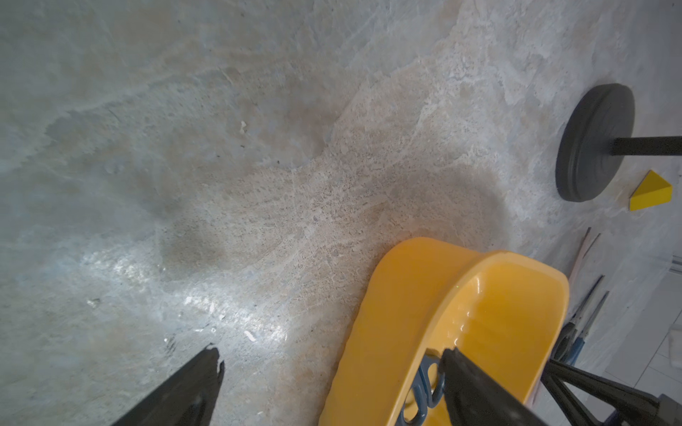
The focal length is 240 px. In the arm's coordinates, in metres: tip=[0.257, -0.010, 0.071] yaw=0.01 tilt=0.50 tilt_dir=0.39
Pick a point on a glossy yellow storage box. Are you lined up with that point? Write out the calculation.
Glossy yellow storage box: at (448, 296)
Where the gripper would land: (288, 284)
Gap right in the picture ≈ 0.065 m
Gap up in the picture ≈ 0.007 m, ignoring height (the point only appears below the landing spot because of the viewpoint)
Picture right, in the arm's axes = (cos(yaw), sin(yaw)) = (cos(0.01), sin(0.01)) = (1.000, 0.010)
Picture up, in the arm's axes = (-sin(yaw), cos(yaw)) = (-0.010, 1.000)
Move = gap right × picture right + gap up × picture up = 0.065 × (1.000, 0.010) + 0.007 × (-0.010, 1.000) = (0.065, 0.008) m
Goal = tip + move = (0.257, -0.010) + (0.065, 0.008) = (0.322, -0.002) m
Distance to move = √(0.065² + 0.008²) = 0.065 m
Lined up (within 0.02 m)? 0.065 ≥ 0.02, so no
